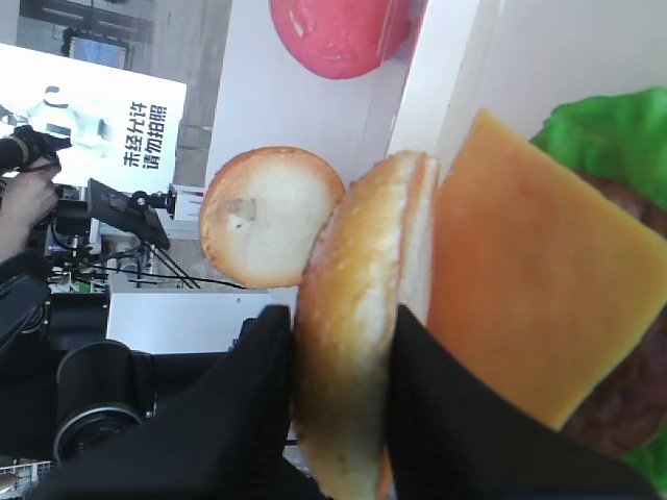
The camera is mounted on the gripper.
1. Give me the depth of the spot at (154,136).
2714 mm
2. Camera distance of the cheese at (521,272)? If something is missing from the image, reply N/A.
152 mm
